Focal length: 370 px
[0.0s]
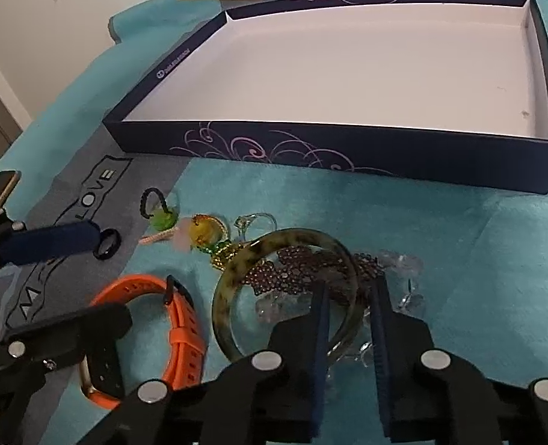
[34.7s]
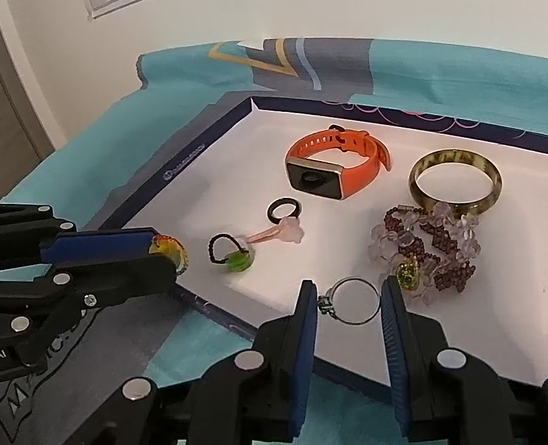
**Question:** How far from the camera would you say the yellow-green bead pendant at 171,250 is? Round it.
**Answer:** Its depth is about 16 centimeters.

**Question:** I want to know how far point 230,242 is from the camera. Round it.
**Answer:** 24 centimeters from the camera.

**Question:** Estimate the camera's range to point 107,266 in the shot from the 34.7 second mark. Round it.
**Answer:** 14 centimeters or so.

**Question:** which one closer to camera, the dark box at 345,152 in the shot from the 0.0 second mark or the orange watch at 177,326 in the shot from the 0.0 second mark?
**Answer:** The orange watch, by the look of it.

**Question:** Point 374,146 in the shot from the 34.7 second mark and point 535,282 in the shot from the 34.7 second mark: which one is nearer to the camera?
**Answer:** Point 535,282 in the shot from the 34.7 second mark, by the look of it.

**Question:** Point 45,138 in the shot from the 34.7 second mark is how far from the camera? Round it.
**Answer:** Roughly 126 centimeters from the viewpoint.

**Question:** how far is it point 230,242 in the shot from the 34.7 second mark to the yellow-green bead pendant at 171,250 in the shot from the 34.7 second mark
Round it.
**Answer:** Somewhere around 8 centimeters.

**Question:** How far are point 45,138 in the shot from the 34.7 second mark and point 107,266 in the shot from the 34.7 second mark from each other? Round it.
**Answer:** That's roughly 146 centimeters.

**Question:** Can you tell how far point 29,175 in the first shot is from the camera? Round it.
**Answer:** The camera is 35 centimeters from point 29,175 in the first shot.

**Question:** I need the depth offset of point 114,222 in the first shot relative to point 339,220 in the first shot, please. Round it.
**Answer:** It's 6 centimeters farther away.

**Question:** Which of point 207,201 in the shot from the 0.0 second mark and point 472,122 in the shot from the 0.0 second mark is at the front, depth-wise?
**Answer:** Point 472,122 in the shot from the 0.0 second mark sits closer.

